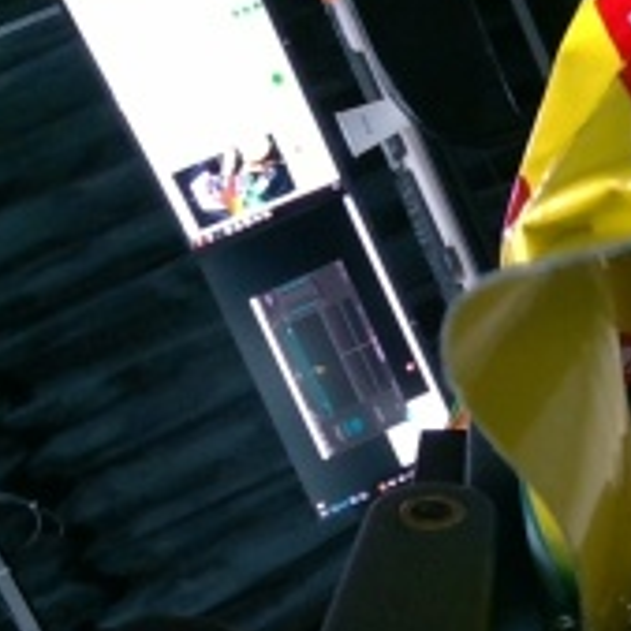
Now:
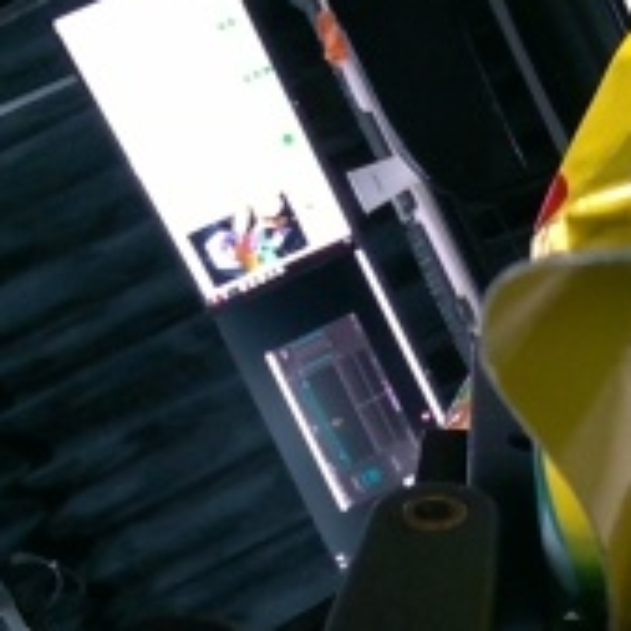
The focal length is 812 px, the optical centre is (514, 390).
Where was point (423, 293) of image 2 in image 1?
[411, 242]
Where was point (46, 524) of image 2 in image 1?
[26, 464]
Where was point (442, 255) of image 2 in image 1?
[431, 204]
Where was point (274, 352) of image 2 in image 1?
[259, 298]
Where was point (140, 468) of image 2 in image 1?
[121, 411]
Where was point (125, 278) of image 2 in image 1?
[109, 217]
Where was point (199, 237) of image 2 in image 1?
[184, 177]
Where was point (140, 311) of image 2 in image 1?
[124, 252]
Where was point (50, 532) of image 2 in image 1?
[30, 472]
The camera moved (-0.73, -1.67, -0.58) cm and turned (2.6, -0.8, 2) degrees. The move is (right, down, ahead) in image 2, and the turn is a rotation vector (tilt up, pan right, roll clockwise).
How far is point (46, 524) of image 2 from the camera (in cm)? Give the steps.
Match in image 1: (26, 464)
Lens distortion: small
Corrected for the turn = (26, 464) rotated by (-2.6, 0.8, -2) degrees = (42, 517)
Shift in y = 517 - 524 = -7 px, too small to triangulate
Depth ~ 210.3 cm
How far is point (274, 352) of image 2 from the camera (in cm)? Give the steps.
Match in image 1: (259, 298)
Lens distortion: small
Corrected for the turn = (259, 298) rotated by (-2.6, 0.8, -2) degrees = (270, 344)
Shift in y = 344 - 352 = -8 px, too small to triangulate
Depth ~ 174.2 cm
